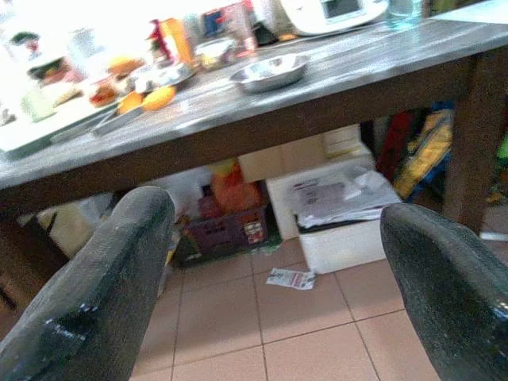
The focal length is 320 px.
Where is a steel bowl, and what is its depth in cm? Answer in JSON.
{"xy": [258, 81], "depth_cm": 54.2}
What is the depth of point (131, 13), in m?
1.047
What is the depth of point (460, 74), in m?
0.558
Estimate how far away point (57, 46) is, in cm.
100.8
